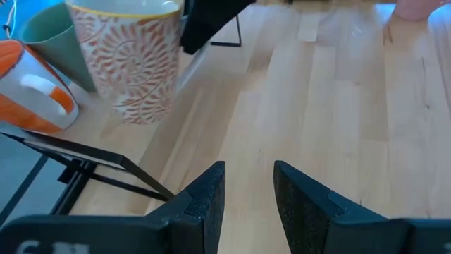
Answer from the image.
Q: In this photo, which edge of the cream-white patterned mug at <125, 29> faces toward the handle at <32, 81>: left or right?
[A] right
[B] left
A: B
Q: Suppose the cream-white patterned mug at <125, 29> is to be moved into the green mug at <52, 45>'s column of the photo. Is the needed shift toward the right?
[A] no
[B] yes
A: A
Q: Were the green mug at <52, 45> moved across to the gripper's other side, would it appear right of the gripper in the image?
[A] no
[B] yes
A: B
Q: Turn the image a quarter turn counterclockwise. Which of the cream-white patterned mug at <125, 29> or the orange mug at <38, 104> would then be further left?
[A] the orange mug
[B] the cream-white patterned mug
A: B
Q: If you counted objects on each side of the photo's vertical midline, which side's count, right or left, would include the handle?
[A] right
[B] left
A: B
